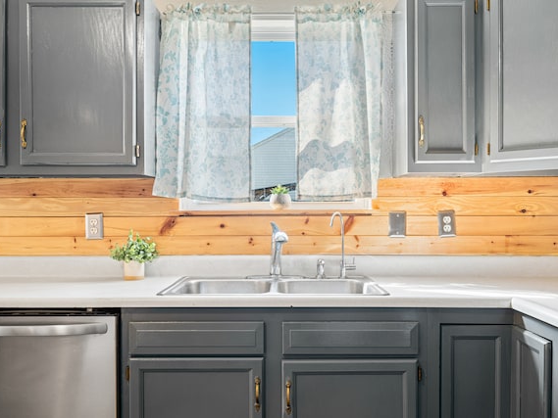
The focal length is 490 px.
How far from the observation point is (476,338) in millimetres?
1773

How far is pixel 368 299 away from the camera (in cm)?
176

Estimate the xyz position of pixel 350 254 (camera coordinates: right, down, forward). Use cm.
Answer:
(35, 22, 238)

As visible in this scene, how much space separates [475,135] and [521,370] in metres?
0.95

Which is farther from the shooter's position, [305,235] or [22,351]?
[305,235]

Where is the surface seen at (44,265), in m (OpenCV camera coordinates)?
(-1.13, 0.27, 2.37)

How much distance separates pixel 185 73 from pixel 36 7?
65cm

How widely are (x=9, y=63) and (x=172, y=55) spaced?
2.21 ft

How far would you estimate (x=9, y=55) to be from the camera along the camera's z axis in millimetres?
2038

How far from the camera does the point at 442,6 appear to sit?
2.09m

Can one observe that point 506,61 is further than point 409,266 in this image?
No

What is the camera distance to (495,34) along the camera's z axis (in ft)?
6.57

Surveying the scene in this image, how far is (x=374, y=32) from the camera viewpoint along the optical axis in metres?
2.27

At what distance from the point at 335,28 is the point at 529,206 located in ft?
4.09

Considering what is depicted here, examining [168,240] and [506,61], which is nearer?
[506,61]

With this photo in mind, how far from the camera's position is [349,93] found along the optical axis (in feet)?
7.48

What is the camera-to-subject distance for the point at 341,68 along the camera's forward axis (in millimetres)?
2276

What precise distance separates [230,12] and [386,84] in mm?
802

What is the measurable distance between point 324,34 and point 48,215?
158 centimetres

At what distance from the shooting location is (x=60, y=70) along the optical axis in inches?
80.2

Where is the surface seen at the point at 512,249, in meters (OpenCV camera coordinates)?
(1.12, 0.19, 2.36)
